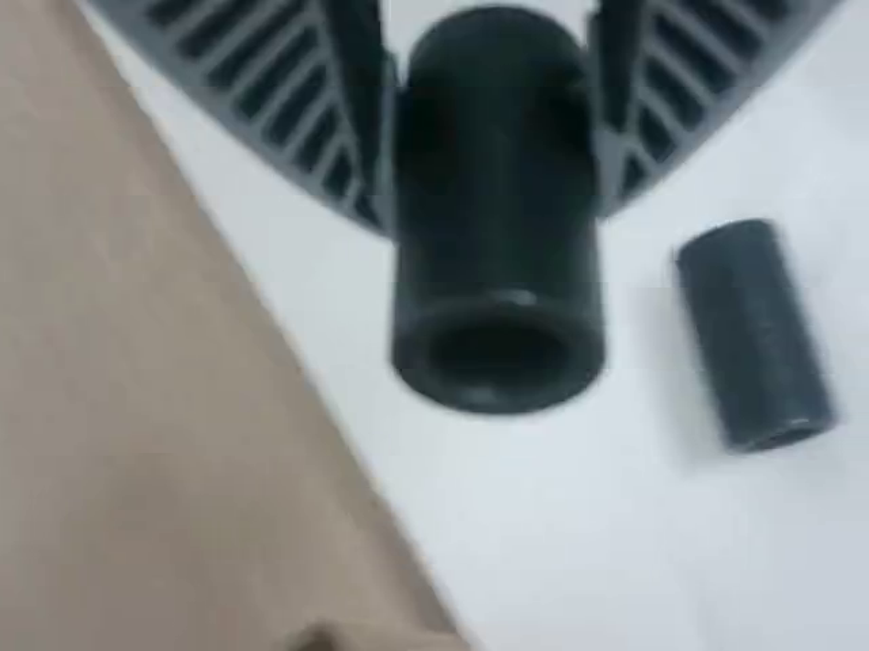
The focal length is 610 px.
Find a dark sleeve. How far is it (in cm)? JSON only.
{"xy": [496, 286], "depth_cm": 10.0}
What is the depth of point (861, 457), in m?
0.255
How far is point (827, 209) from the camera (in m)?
0.263
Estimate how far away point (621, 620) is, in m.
0.268
